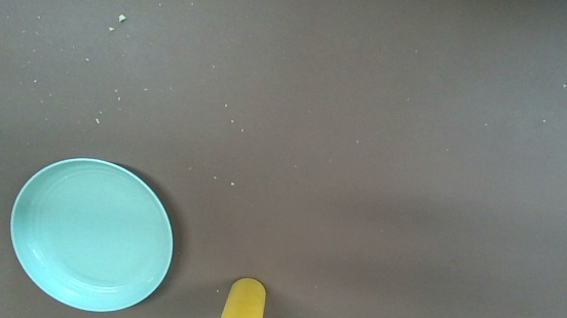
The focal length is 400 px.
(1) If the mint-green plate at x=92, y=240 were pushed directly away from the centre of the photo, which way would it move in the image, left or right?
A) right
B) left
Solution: B
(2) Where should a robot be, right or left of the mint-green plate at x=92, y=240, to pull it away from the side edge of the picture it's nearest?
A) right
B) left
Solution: A
